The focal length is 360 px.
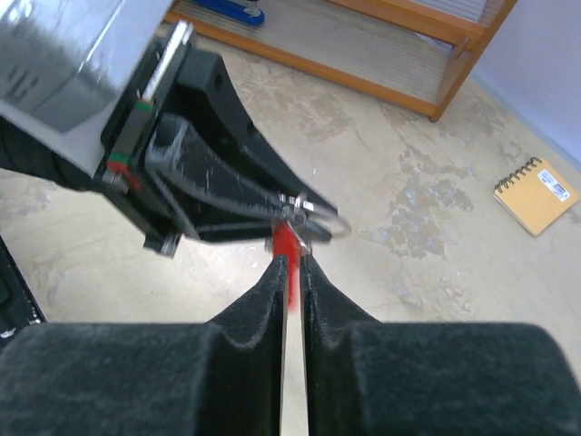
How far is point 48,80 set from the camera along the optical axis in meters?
0.086

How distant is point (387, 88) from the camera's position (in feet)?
1.772

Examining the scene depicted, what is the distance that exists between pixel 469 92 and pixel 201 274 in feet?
1.666

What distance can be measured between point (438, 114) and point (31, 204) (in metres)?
0.577

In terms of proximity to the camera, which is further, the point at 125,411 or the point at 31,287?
the point at 31,287

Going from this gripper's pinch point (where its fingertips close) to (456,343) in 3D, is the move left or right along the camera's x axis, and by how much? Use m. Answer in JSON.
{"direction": "right", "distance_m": 0.016}

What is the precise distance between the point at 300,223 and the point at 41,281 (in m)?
0.391

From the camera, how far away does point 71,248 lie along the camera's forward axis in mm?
442

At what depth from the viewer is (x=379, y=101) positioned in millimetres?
559

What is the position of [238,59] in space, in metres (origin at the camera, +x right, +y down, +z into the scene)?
(-0.094, -0.264, 0.575)

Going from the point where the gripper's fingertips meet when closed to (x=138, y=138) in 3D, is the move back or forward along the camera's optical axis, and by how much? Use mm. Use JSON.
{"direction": "back", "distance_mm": 21}

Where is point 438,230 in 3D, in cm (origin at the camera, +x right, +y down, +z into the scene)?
(19.3, 1.0, 48.2)

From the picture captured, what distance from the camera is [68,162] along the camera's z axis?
0.522ft

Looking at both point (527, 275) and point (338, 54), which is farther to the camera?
point (338, 54)

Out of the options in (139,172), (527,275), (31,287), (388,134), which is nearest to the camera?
(139,172)

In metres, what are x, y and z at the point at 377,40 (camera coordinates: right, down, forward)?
(0.138, -0.313, 0.607)

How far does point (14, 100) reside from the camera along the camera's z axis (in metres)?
0.094

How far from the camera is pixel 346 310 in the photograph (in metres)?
0.087

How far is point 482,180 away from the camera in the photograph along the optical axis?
0.516m

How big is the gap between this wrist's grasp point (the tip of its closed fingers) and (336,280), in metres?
0.308

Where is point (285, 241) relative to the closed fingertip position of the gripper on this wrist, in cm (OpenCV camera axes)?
(-0.5, -0.6, 5.1)

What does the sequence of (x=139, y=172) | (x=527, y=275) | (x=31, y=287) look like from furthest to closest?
(x=527, y=275)
(x=31, y=287)
(x=139, y=172)

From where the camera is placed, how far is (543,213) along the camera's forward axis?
1.611 feet

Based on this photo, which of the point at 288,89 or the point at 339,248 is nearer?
the point at 339,248

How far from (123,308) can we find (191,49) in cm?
36.2

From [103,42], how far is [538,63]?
0.641 metres

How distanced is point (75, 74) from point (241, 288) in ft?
1.221
